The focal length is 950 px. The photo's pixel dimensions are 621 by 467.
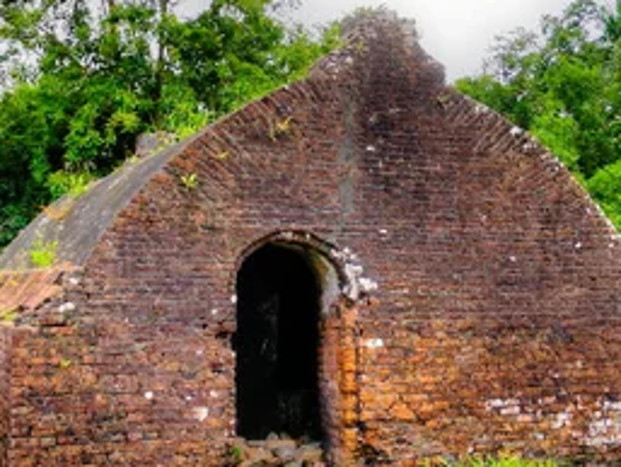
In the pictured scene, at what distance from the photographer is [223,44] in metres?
19.7

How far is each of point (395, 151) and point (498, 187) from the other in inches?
42.5

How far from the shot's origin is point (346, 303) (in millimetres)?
8071

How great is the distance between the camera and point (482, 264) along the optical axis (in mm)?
8499

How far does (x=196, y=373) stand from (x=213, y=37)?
12790 millimetres

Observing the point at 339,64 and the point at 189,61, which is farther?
the point at 189,61

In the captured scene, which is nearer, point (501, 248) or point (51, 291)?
point (51, 291)

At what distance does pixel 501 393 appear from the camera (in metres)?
8.41

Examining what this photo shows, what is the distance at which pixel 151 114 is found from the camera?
18900 mm

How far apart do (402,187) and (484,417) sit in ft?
6.96

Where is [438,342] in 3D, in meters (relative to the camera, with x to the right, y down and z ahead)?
(1.11, 0.94, 8.25)

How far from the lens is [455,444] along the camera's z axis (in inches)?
324

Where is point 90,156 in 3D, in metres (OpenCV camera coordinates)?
(-4.24, -1.50, 18.35)

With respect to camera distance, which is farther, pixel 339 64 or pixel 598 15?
pixel 598 15

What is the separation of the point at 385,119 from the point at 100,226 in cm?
262

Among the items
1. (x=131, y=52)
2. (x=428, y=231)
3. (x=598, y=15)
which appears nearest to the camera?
(x=428, y=231)

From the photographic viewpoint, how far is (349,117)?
27.0ft

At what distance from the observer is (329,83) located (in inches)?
325

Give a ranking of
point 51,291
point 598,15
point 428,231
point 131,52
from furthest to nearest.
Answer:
point 598,15
point 131,52
point 428,231
point 51,291

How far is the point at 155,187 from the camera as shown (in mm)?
7455

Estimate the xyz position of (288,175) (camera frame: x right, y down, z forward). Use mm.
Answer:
(-182, -488, 7959)

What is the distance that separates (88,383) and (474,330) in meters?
3.35

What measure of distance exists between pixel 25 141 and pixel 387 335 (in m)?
12.6
